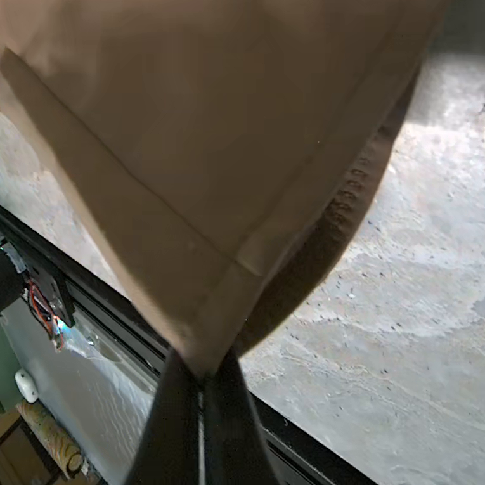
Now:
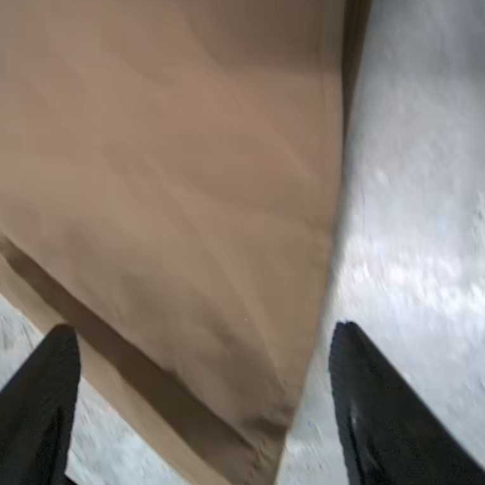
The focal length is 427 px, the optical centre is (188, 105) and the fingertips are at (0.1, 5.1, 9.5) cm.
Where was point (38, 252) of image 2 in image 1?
[29, 47]
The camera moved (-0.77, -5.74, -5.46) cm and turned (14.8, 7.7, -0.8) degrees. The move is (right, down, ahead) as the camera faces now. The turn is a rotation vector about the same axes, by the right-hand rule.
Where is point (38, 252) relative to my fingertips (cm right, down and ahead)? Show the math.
Same point in image 1: (29, 47)
Lens distortion: small, but non-square pixels can throw off triangulation
Depth ≈ 26.9 cm
Right of the camera ≈ -9.5 cm
Down from the camera ≈ 8.6 cm
Offset = (right, down, depth) - fingertips = (-9.5, 8.6, 26.9) - (0.1, 5.1, 9.5) = (-9.6, 3.5, 17.4) cm
Would the fingertips close on that exact spot? no
